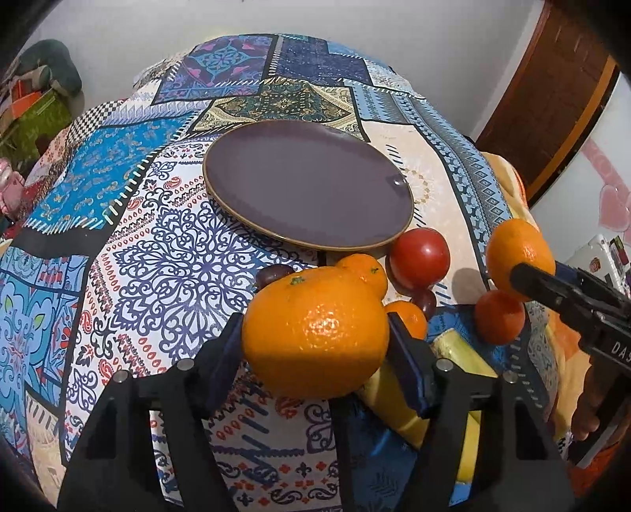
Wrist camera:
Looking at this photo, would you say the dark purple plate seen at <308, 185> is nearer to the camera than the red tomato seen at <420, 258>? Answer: no
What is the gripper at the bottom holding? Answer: A large orange fruit
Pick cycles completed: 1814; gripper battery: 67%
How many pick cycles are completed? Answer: 1814 pick cycles have been completed.
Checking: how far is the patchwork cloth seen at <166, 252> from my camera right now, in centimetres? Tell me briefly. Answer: About 14.3 cm from the camera.
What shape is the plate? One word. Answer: Round
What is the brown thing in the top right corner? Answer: It is a wooden door.
